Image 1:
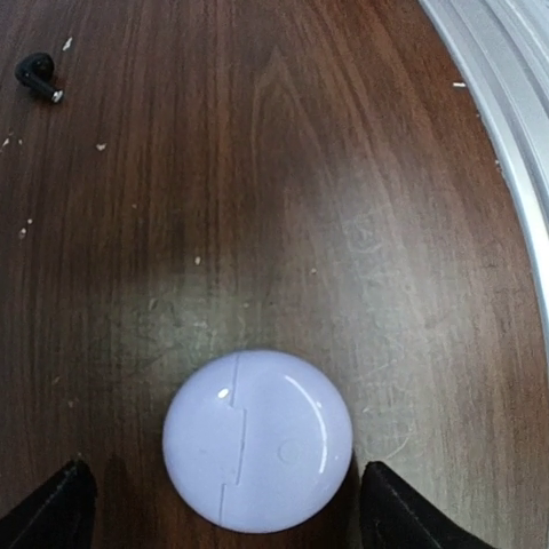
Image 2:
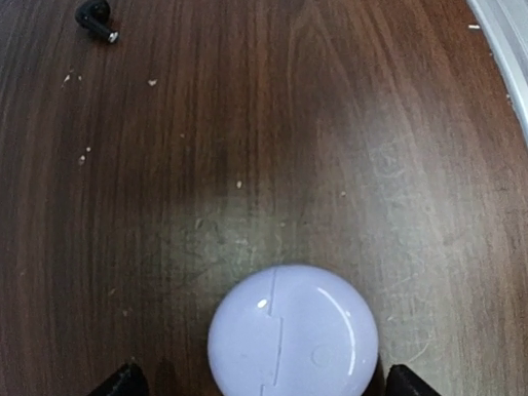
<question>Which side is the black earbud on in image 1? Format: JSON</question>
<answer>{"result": "left"}</answer>
